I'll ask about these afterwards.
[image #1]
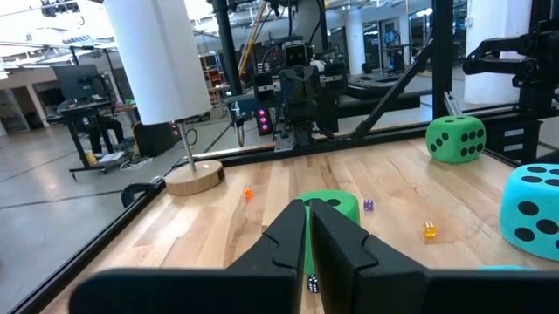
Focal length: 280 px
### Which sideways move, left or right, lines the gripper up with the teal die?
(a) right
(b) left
a

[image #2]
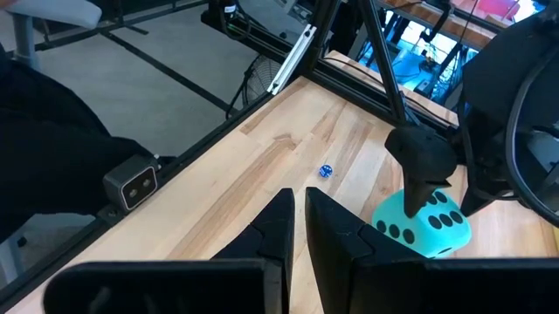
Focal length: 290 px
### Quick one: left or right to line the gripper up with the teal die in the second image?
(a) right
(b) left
a

